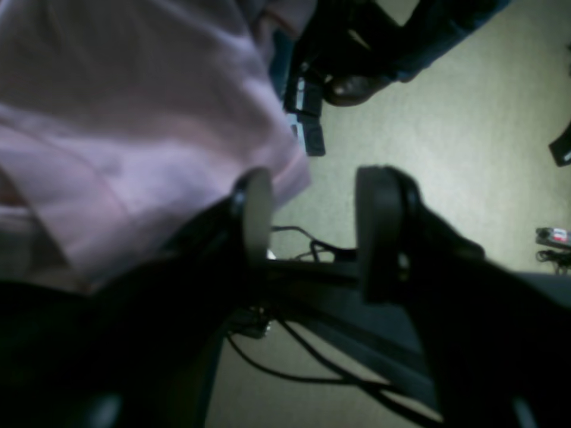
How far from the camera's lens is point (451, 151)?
3.712 ft

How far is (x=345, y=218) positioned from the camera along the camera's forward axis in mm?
1003

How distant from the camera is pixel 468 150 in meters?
1.155

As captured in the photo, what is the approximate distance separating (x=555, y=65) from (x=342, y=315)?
1820 mm

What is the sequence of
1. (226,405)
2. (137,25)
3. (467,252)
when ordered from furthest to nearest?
(226,405) → (137,25) → (467,252)

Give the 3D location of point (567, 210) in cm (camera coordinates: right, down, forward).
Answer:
(123.9, -1.8, 127.3)

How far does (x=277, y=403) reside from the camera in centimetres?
91.3

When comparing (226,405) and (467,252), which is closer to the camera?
(467,252)

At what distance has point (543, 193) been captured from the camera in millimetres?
1240

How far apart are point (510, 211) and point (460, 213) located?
10.04 inches

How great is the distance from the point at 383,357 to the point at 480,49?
1.490 m

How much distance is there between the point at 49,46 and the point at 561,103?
184.8 centimetres

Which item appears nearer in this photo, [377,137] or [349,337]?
[349,337]

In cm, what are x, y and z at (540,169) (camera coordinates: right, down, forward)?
(108.7, -19.0, 125.2)

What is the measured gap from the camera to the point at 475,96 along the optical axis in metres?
1.190

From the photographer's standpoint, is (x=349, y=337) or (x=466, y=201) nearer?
(x=349, y=337)

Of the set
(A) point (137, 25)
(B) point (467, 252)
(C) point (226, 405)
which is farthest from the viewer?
(C) point (226, 405)

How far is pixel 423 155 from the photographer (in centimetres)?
109.7

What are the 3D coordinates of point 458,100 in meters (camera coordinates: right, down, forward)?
(0.661, -0.436, 1.164)

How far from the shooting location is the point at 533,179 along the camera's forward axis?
1232mm

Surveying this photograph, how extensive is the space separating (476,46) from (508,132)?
36.7cm

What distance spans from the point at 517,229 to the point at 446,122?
51.6 centimetres

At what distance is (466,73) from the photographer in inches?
46.75
